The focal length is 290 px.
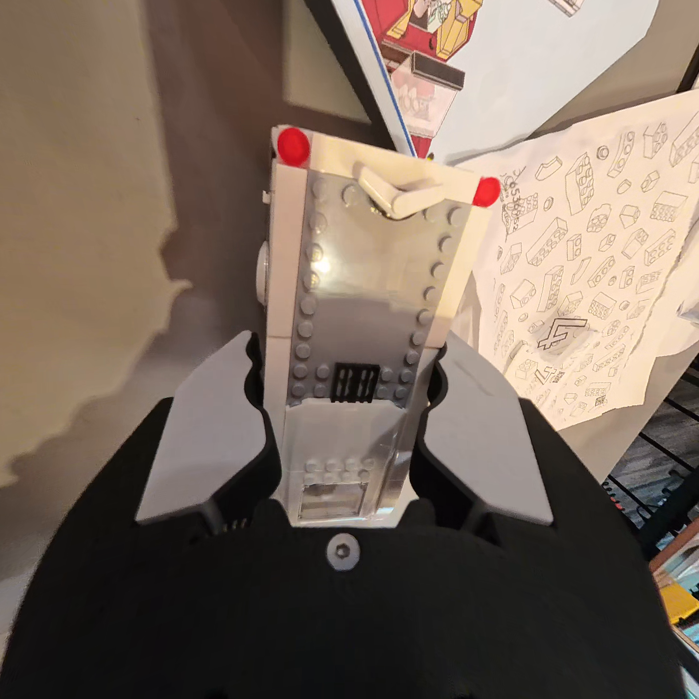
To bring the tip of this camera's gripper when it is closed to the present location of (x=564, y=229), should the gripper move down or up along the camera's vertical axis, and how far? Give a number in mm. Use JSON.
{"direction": "up", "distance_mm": 64}

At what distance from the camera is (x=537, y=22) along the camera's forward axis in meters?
0.115

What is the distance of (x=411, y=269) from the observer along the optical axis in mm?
92

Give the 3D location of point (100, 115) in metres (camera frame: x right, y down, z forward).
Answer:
(-0.097, -0.091, 0.114)

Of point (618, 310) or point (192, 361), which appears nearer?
point (192, 361)

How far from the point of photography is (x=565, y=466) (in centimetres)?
6.8

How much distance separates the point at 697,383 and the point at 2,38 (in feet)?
5.558

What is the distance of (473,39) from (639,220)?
163 millimetres

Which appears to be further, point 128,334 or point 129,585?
point 128,334

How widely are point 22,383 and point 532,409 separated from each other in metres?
0.236

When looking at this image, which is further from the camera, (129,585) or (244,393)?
(244,393)

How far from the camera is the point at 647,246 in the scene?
0.664 feet

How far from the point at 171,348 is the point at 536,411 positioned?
17.5cm

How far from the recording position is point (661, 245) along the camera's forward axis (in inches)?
8.06

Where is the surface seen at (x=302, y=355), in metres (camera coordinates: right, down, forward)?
(-0.016, 0.002, 0.097)

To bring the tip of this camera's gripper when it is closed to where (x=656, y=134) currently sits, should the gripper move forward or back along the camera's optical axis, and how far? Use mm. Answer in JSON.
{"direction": "forward", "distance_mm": 19}

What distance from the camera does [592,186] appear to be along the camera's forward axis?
16.7 centimetres

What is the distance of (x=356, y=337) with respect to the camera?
0.326 feet

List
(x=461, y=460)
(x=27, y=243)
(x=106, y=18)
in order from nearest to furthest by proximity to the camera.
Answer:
1. (x=461, y=460)
2. (x=106, y=18)
3. (x=27, y=243)

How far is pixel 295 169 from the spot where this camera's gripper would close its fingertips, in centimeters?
8.1

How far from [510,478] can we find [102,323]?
18.8 cm

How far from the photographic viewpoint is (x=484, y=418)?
0.081 metres

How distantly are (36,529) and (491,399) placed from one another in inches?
12.04

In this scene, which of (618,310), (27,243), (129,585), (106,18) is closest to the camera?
(129,585)

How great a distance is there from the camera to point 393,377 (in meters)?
0.111

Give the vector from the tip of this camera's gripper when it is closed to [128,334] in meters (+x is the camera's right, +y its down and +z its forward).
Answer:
(-0.117, 0.001, 0.012)

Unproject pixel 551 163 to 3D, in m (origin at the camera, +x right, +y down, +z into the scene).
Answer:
(0.104, -0.096, 0.152)
